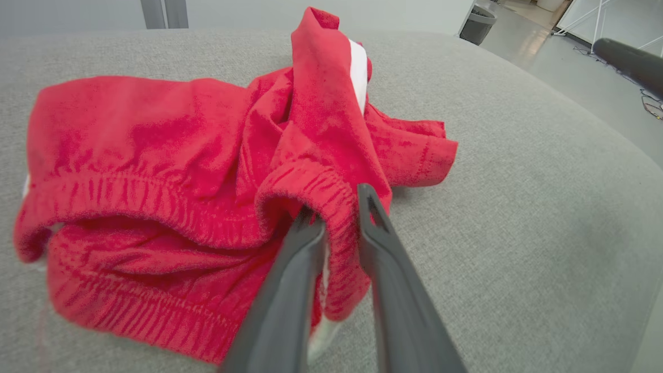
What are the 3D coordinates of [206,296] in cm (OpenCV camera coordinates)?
(-5.2, 4.6, 11.6)

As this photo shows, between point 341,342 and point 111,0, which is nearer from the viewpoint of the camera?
point 341,342

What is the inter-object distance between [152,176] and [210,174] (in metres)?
0.02

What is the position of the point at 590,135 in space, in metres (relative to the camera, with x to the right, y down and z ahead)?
(0.331, -0.065, 0.336)

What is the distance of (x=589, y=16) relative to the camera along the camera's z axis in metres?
2.60

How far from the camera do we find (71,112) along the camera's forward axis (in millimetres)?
115

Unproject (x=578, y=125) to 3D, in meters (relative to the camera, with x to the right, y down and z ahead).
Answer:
(0.326, -0.080, 0.348)

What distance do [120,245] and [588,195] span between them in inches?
13.64

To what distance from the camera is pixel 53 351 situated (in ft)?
0.31

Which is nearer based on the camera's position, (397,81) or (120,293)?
(120,293)

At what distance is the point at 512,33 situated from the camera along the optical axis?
254.1 centimetres

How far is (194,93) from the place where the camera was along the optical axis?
0.15 meters

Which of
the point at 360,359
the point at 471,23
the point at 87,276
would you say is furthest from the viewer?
the point at 471,23

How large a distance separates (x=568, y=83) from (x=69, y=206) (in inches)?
104.91

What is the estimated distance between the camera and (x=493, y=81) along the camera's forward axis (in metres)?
0.37

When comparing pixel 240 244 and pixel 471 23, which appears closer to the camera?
pixel 240 244

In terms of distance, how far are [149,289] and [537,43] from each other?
342.5 centimetres

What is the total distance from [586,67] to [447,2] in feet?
7.93

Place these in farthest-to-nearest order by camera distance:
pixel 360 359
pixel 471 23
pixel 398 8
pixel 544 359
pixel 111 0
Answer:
pixel 471 23 → pixel 398 8 → pixel 111 0 → pixel 544 359 → pixel 360 359

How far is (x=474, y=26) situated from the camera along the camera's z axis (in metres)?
1.05

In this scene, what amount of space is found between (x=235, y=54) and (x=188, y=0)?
39.3 cm

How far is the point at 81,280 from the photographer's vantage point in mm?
93

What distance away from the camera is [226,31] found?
0.30 meters
